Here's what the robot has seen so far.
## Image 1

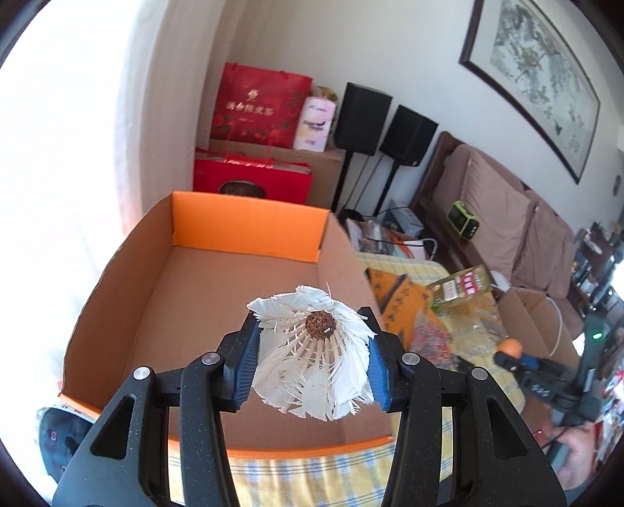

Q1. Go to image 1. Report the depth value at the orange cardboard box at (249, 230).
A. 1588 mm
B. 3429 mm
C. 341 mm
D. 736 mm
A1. C

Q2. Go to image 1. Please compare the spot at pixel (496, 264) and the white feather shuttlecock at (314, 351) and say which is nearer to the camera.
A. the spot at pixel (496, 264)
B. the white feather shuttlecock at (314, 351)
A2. B

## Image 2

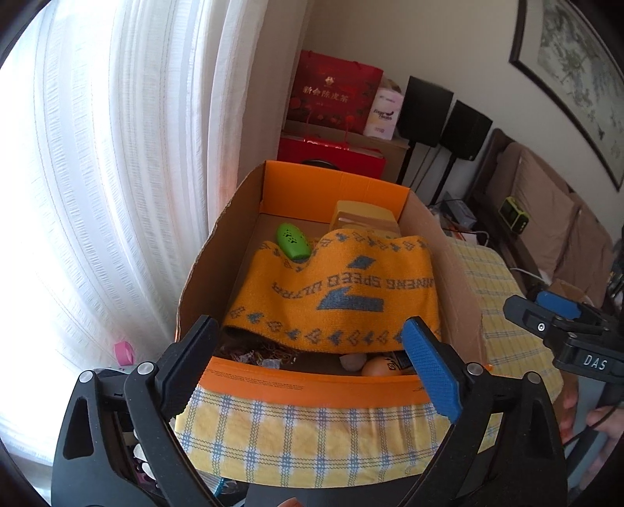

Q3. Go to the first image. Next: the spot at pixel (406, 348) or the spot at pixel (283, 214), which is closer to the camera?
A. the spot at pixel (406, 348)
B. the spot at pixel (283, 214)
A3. A

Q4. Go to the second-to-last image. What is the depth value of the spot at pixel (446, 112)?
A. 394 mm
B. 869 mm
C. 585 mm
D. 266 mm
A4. B

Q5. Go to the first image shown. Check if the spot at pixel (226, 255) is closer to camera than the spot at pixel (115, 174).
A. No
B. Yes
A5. A

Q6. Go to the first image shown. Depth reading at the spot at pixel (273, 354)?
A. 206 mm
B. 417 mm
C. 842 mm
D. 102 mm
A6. D

